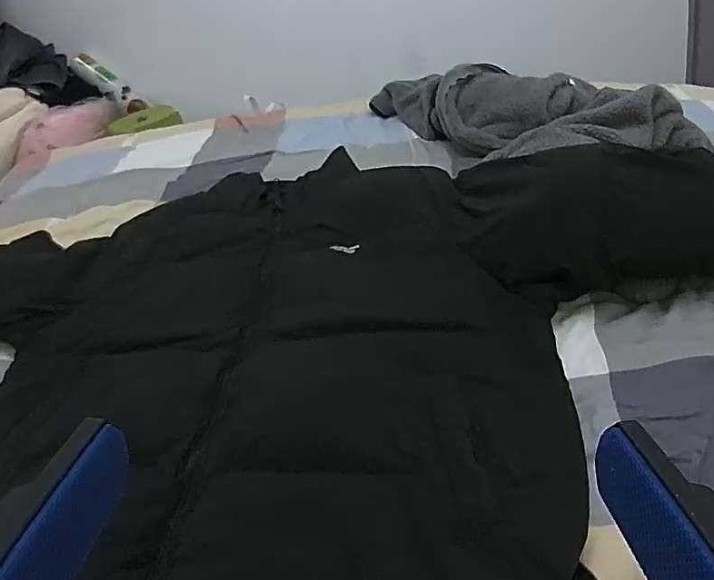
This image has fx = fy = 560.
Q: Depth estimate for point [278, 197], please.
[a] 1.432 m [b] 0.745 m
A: [b] 0.745 m
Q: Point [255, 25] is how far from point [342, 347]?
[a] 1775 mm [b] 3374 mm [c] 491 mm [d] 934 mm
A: [a] 1775 mm
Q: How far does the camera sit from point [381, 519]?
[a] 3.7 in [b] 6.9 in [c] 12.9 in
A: [c] 12.9 in
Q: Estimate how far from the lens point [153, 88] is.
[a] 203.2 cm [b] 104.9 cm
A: [a] 203.2 cm
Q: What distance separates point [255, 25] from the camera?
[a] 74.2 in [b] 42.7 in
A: [a] 74.2 in
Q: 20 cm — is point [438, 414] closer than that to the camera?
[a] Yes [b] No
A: [b] No
